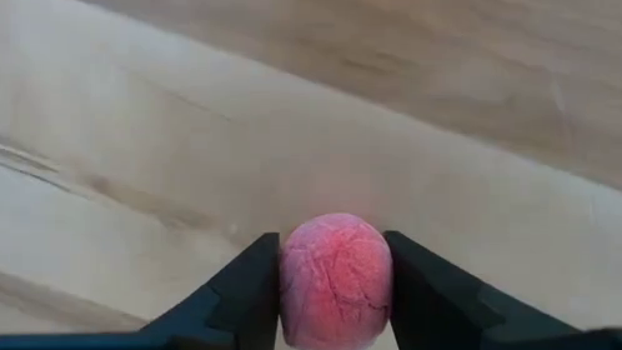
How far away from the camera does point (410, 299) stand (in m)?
0.086

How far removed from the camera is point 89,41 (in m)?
0.100

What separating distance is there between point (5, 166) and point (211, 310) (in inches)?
3.65

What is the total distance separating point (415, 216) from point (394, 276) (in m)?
0.023

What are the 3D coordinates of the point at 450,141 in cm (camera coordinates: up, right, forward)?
(0.8, 3.5, 10.3)

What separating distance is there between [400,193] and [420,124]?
0.019 m

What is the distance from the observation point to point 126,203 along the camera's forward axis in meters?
0.116

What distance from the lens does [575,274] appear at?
4.48 inches

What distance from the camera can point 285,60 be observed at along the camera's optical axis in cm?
9.9

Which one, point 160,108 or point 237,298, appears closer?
point 237,298

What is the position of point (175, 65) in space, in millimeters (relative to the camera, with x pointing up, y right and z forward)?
(27, -34, 101)

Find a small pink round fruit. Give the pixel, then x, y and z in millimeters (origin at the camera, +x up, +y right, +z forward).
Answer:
(336, 281), at (-23, 6, 89)

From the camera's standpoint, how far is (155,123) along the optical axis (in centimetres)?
10.7

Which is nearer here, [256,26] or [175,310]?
[175,310]

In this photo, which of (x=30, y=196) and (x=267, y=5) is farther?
(x=30, y=196)

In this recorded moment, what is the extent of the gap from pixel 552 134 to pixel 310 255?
0.217 ft

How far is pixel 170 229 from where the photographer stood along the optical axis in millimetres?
118

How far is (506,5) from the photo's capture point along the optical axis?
0.091 m
